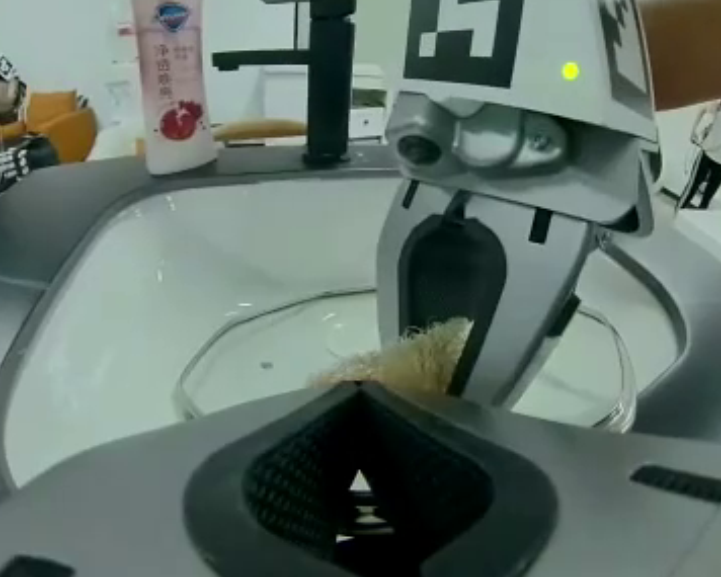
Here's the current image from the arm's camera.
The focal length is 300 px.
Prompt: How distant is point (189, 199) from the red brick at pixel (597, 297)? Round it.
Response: Not in this picture.

